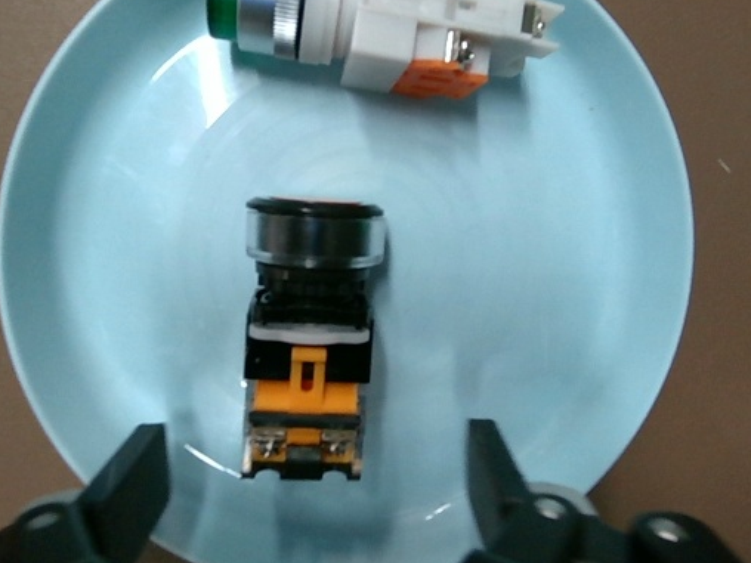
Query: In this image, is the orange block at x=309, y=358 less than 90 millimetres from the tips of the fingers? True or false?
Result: True
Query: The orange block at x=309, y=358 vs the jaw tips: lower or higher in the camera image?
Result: Higher
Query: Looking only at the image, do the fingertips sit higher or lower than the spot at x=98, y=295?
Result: Lower
